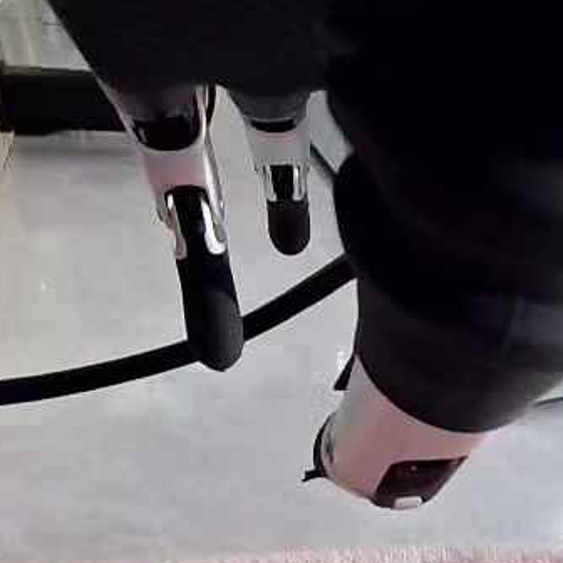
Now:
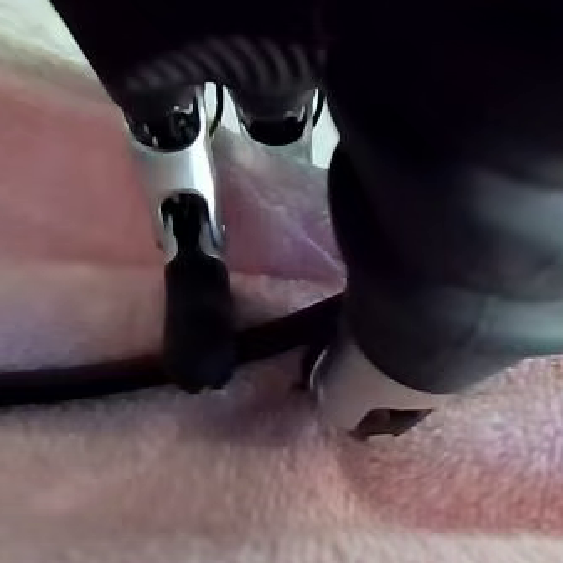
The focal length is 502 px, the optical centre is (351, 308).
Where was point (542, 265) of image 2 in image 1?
on the gripper
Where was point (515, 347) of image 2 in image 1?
on the gripper
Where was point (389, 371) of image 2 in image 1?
on the gripper
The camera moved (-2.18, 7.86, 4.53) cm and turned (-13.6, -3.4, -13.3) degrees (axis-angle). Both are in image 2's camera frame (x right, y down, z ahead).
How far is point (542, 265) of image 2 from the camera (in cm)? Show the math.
Match in image 1: it moves with the camera, so can't triangulate
Depth: about 6.2 cm
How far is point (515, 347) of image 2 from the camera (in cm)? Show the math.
Match in image 1: it moves with the camera, so can't triangulate
Depth: about 7.5 cm
